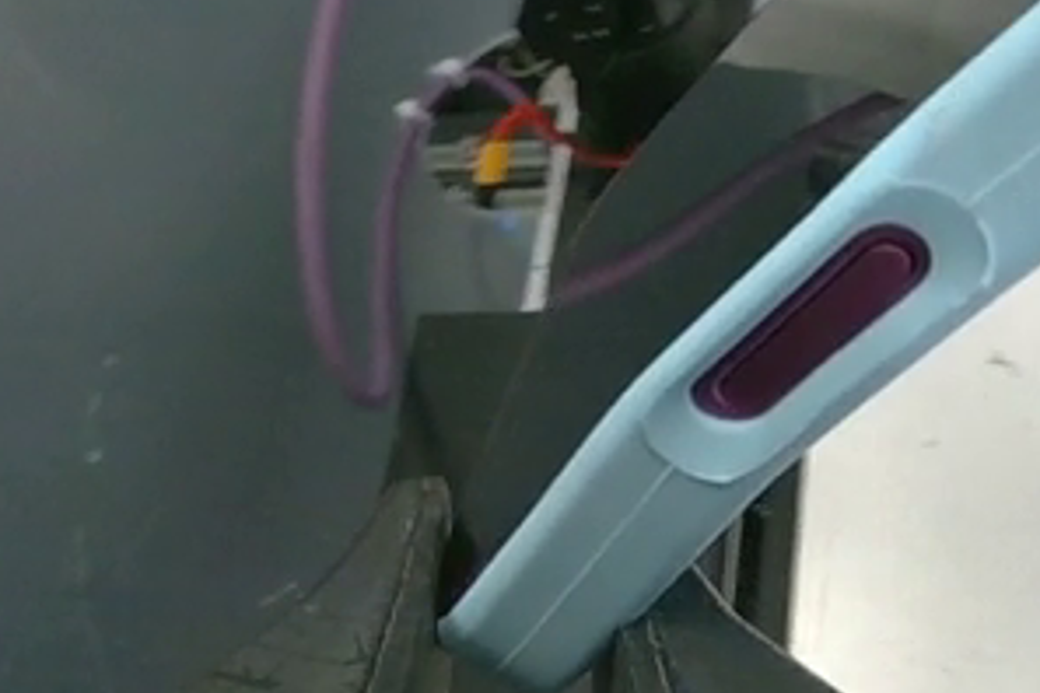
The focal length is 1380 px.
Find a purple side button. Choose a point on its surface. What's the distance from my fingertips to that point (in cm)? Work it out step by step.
Where the fingertips would meet: at (529, 533), depth ≈ 14.9 cm
Purple side button: at (880, 267), depth ≈ 9.0 cm
Forward = object depth − fingertip depth = 9.0 − 14.9 = -5.9 cm
Right of the fingertips ≈ 2.4 cm
Down from the fingertips ≈ -2.5 cm
Distance = √(forward² + right² + down²) = √((-5.9)² + 2.4² + (-2.5)²) = 6.8 cm
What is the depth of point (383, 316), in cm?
56.5
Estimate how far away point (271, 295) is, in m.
0.590
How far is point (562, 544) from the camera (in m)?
0.106
